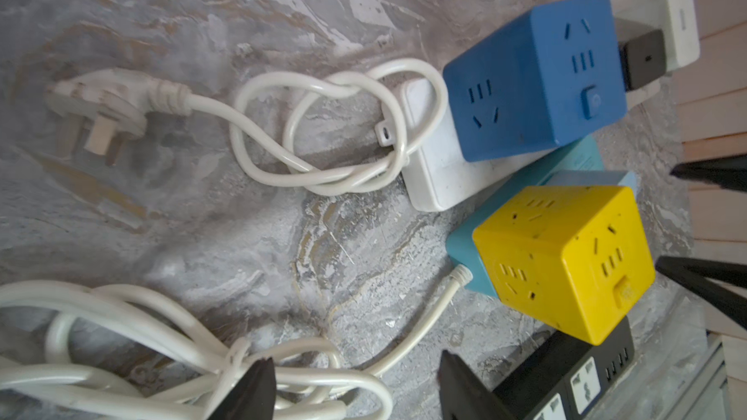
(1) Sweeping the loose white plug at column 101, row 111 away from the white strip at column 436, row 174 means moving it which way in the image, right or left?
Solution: left
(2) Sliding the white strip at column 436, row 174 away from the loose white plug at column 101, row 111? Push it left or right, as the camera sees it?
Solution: right
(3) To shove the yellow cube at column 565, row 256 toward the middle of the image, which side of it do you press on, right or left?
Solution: right
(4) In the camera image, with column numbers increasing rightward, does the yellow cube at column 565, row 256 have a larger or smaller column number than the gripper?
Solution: larger
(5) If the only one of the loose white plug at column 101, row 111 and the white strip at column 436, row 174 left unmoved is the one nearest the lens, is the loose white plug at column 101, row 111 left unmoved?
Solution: yes
